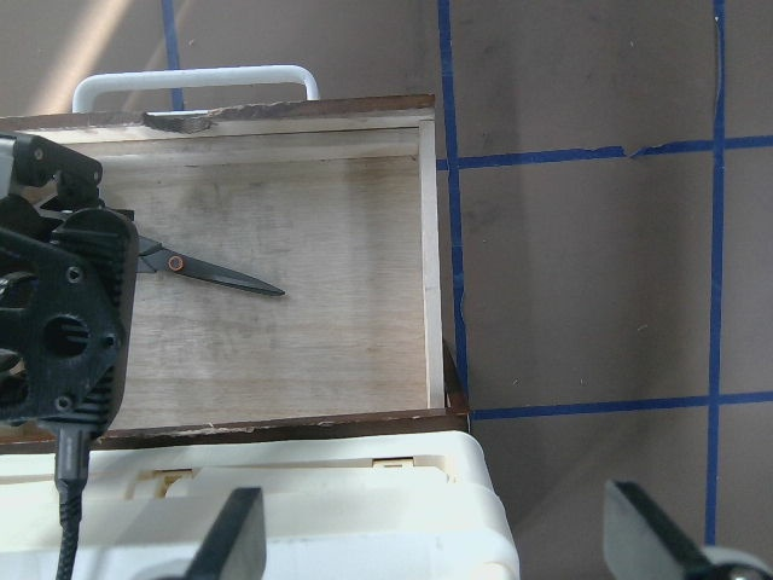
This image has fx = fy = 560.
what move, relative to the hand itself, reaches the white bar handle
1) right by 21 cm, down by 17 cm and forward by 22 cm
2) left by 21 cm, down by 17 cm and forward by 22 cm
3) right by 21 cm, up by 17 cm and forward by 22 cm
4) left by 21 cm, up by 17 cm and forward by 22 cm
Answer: 4)
